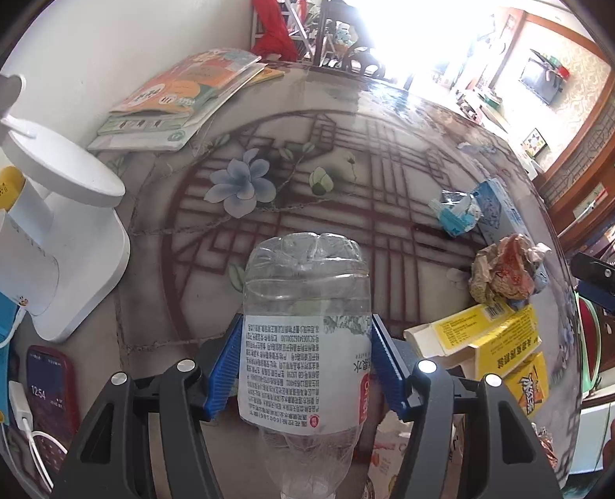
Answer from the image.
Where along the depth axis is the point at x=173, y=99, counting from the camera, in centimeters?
25.1 cm
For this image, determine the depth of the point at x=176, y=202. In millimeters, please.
203 mm
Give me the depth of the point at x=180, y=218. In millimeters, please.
195 mm
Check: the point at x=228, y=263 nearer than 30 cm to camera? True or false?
true
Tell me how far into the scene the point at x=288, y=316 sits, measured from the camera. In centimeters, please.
9.3 cm
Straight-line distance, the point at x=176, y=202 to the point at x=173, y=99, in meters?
0.185 m
